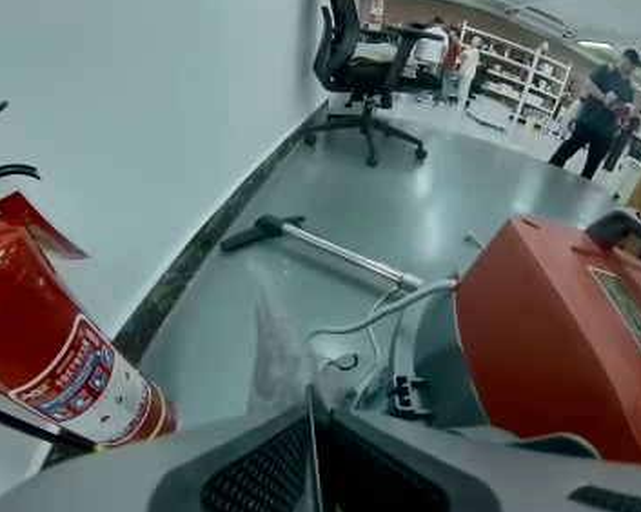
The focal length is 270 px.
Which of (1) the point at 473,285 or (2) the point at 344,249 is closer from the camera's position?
(1) the point at 473,285

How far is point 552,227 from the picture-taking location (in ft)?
0.473

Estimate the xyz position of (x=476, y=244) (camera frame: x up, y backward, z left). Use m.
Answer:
(0.050, -0.924, -0.568)

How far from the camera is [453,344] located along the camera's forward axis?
0.151 metres

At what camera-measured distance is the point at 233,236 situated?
2.464 feet

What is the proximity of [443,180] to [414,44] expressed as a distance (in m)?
0.659

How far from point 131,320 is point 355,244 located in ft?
2.065

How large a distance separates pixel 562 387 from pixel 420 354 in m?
0.108

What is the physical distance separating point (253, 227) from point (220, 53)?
0.462 meters

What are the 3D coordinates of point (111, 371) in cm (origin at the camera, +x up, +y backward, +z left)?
(-12.5, -24.3, 23.3)

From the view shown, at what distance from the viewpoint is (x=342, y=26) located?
106.2cm

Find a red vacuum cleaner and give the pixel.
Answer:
(580, 349)

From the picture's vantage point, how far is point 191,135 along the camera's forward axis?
21.51 inches

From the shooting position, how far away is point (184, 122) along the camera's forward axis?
509mm

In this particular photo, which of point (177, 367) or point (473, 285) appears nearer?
point (473, 285)

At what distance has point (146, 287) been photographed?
1.597 ft

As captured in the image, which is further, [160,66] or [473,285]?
[160,66]

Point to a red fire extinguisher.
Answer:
(28, 318)

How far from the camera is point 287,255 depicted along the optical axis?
74.1 centimetres
